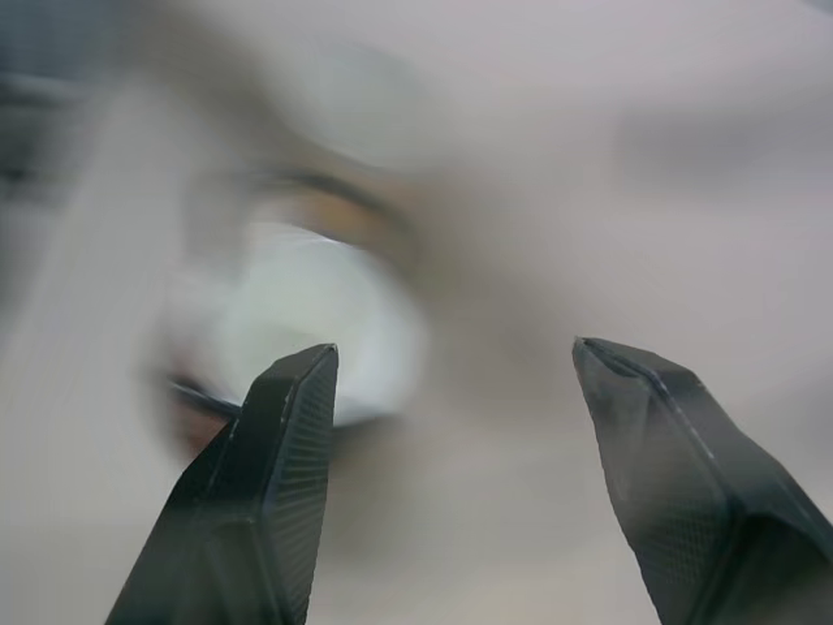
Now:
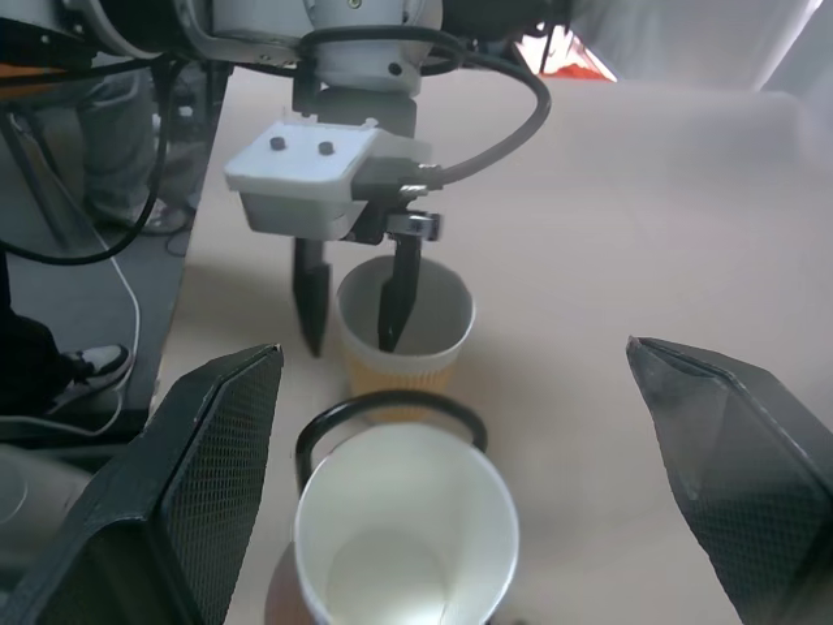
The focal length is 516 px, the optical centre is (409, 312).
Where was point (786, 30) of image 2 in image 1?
out of view
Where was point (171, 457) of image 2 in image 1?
on the gripper
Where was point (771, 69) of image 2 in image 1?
out of view
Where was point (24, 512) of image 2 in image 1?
out of view
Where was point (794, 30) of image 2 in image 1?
out of view
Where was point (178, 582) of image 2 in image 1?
on the gripper
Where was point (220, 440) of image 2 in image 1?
on the gripper
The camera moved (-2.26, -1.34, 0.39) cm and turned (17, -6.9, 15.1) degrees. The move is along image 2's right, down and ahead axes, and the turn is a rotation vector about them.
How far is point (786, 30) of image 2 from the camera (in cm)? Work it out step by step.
In image 1: out of view, so can't triangulate
Depth ≈ 81.0 cm
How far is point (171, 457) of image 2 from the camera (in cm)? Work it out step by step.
In image 1: it moves with the camera, so can't triangulate
Depth ≈ 6.2 cm
